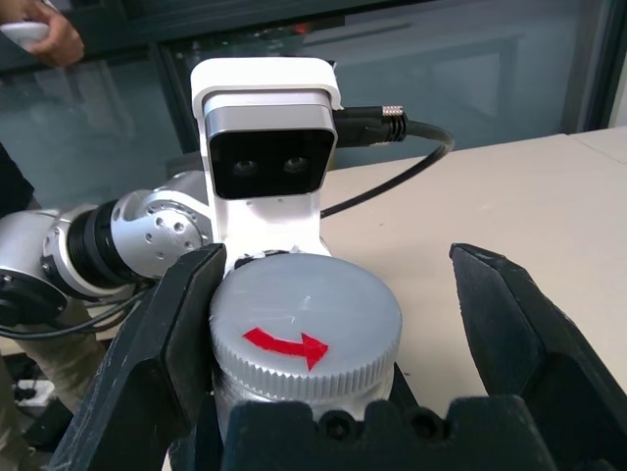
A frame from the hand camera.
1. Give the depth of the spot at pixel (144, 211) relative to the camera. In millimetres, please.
Depth: 207 mm.
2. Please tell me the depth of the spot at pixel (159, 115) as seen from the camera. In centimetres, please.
About 101.6 cm from the camera.
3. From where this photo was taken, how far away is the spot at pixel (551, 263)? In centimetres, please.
Maybe 38.3 cm.
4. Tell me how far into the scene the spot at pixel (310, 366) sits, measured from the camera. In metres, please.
About 0.086 m from the camera.
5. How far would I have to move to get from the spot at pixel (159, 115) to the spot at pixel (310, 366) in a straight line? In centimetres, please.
They're about 106.7 cm apart.
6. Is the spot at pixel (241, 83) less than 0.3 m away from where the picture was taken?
Yes
